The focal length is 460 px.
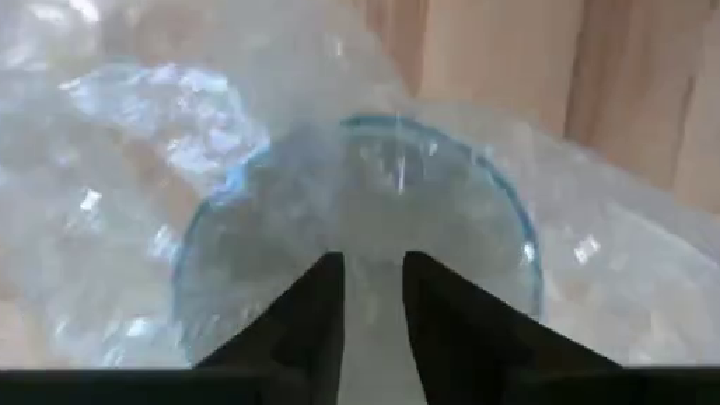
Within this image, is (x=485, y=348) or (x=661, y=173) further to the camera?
(x=661, y=173)

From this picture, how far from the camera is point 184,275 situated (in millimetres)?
206

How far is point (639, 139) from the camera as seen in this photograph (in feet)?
0.714

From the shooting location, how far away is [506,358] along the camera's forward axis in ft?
0.202

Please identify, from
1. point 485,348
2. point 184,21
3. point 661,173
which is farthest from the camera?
point 661,173

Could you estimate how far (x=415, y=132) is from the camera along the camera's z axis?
0.203 meters

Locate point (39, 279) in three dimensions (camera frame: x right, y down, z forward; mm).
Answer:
(-146, 35, 199)

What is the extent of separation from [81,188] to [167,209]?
0.123 ft

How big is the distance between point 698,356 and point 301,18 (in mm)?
266

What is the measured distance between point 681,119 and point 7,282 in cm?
32.0

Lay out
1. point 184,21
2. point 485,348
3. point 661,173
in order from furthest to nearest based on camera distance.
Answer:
point 661,173 → point 184,21 → point 485,348

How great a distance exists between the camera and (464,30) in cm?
19.6

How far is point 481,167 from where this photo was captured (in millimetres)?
211

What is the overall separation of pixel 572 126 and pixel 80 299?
0.787ft

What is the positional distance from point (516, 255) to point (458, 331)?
0.158 m

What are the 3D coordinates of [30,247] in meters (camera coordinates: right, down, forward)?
(-0.148, 0.020, 0.195)

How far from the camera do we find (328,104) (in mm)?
196

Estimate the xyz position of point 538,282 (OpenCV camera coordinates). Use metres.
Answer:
(0.087, 0.039, 0.226)

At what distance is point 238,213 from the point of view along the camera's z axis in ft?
0.663

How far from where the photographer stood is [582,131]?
0.213 metres

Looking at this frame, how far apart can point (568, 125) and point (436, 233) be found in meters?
0.078

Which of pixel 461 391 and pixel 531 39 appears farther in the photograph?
pixel 531 39

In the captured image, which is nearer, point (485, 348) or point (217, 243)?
point (485, 348)
